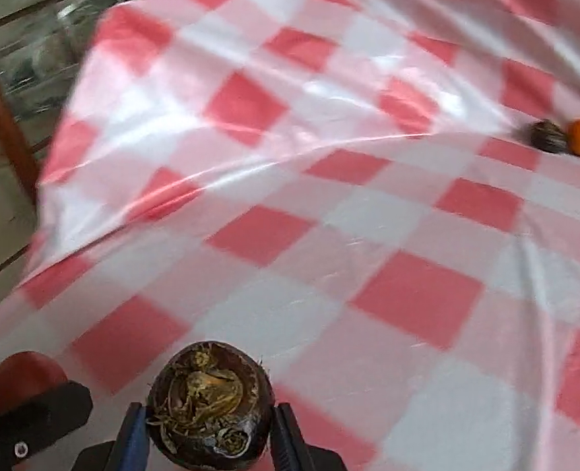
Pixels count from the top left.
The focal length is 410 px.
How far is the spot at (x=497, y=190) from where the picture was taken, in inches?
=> Approximately 11.1 in.
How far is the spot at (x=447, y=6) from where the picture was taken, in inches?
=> Approximately 14.9 in.
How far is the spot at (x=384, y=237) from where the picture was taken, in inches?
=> Approximately 9.7 in.
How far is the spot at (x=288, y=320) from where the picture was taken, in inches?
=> Approximately 7.8 in.
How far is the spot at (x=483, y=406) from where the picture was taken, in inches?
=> Approximately 5.7 in.
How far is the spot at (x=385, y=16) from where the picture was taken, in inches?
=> Approximately 16.5 in.
